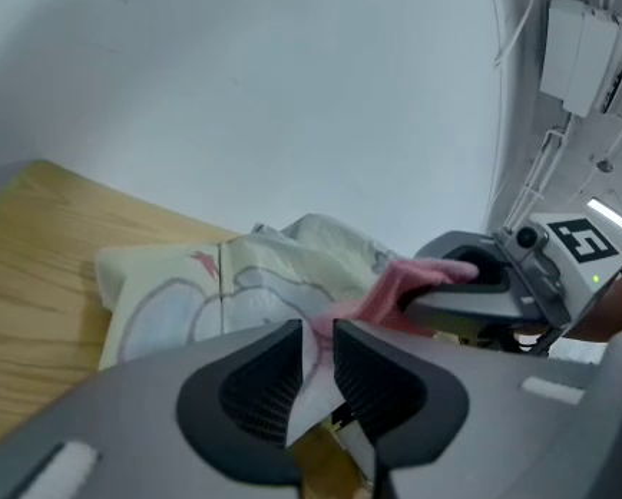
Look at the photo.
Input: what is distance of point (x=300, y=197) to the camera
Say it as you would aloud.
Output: twenty inches
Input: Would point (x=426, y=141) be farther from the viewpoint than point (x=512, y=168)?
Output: nope
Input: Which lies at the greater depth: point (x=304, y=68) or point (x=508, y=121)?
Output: point (x=508, y=121)
